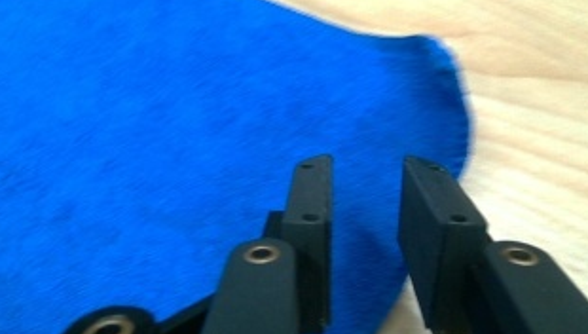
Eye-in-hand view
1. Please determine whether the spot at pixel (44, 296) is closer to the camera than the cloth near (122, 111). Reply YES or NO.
YES
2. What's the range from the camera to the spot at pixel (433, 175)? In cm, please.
9.0 centimetres
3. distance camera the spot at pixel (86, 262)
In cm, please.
14.2 centimetres
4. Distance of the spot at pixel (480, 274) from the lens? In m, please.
0.067 metres
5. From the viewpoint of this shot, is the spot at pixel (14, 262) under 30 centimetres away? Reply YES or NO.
YES
